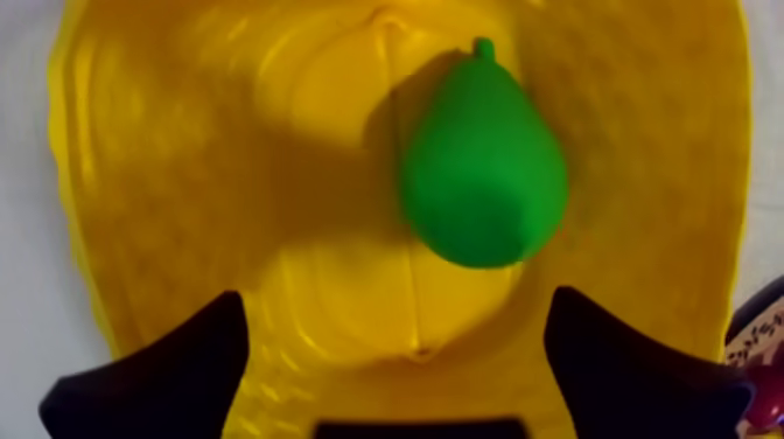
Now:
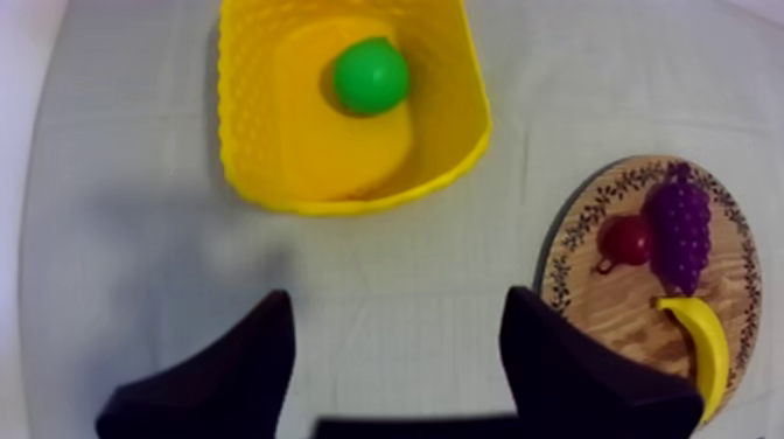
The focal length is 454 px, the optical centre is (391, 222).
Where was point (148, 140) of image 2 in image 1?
[51, 226]
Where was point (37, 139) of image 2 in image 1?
out of view
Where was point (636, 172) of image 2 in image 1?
out of view
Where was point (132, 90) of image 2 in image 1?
[8, 129]
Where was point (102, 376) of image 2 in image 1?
out of view
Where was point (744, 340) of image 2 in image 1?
out of view
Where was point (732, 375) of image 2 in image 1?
out of view
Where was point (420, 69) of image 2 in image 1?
[569, 141]
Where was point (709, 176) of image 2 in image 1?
out of view
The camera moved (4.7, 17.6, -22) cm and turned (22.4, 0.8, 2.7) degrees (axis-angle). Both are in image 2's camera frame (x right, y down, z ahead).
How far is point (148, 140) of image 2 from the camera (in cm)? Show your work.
In image 1: (51, 226)
Lens distortion: too large to triangulate
Estimated depth ≈ 41.2 cm
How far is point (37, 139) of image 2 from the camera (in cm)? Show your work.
In image 1: out of view, so can't triangulate
Estimated depth ≈ 40.2 cm
